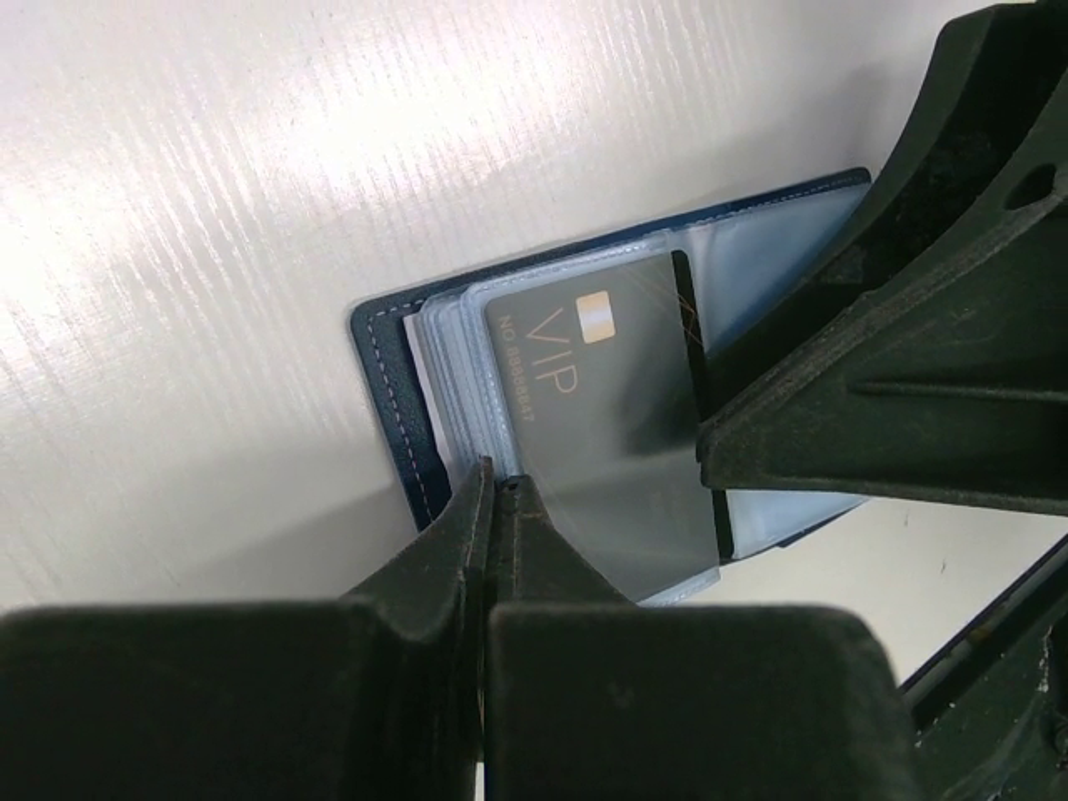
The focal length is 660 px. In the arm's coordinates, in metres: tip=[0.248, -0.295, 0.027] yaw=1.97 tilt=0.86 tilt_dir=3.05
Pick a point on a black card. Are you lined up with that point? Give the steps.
Black card: pixel (598, 351)
Spot straight below the gripper: (488, 479)
Error right in the image ~ 0.022 m
Error up in the image ~ 0.031 m
Image right, in the arm's axes = (cos(yaw), sin(yaw)) = (cos(1.97), sin(1.97)) = (-0.389, 0.921)
Image up, in the arm's axes = (-sin(yaw), cos(yaw)) = (-0.921, -0.389)
Move = error right * image right + error up * image up = 0.022 * (-0.389, 0.921) + 0.031 * (-0.921, -0.389) = (-0.037, 0.008) m
New position = tip + move = (0.248, -0.295) + (-0.037, 0.008) = (0.211, -0.287) m
Distance to move = sqrt((-0.037)**2 + 0.008**2) = 0.038 m
Lined up (within 0.02 m)? 0.038 >= 0.02, so no
